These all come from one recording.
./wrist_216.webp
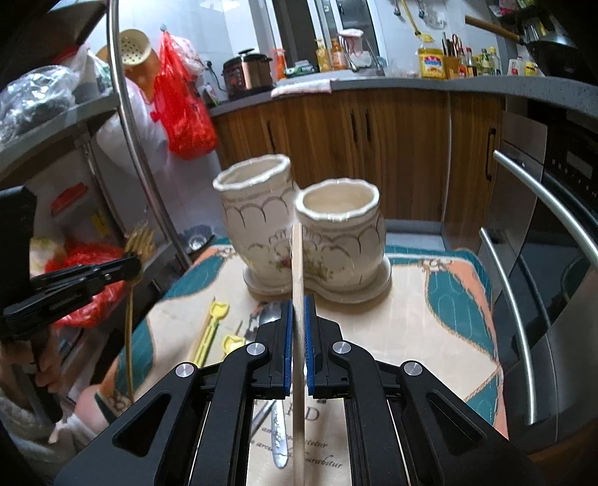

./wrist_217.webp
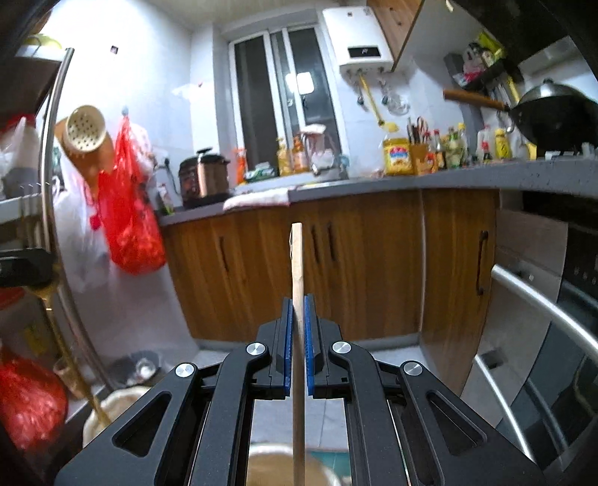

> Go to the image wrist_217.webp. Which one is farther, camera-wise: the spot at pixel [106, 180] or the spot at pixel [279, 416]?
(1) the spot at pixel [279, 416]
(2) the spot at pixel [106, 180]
(1)
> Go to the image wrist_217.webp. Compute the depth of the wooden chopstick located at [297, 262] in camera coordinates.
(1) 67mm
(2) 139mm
(2)
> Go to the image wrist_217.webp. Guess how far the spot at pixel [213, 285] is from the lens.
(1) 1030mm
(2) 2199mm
(1)
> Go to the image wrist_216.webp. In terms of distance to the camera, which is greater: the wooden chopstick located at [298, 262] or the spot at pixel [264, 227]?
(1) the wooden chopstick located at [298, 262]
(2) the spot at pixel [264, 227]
(2)
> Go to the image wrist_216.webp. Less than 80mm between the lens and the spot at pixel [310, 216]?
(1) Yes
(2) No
(2)
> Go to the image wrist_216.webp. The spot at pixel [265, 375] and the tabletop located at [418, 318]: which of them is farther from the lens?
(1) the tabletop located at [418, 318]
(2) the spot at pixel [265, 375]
(1)
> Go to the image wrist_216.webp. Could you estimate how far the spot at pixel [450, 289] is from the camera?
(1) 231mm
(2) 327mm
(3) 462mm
(1)
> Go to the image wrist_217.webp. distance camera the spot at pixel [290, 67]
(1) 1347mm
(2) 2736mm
(1)
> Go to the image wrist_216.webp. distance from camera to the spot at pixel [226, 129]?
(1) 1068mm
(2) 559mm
(1)
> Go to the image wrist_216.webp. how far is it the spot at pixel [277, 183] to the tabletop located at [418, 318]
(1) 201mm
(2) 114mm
(1)
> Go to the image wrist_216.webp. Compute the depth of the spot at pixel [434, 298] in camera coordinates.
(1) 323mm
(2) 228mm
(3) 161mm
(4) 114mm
(2)
